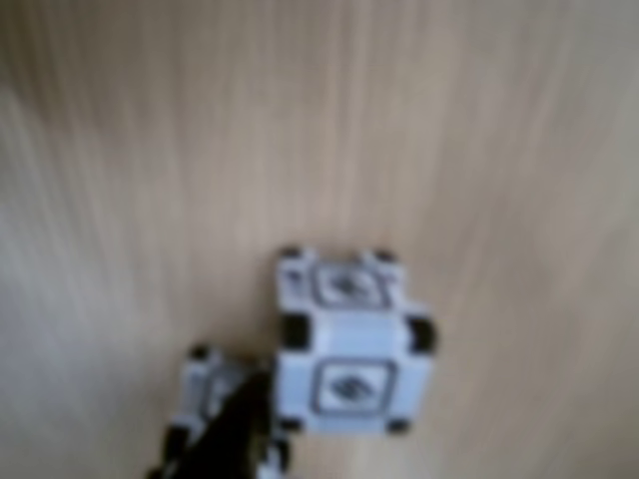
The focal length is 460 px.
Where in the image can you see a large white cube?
(350,360)

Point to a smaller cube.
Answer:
(205,383)

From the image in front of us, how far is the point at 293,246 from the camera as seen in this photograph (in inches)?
5.68
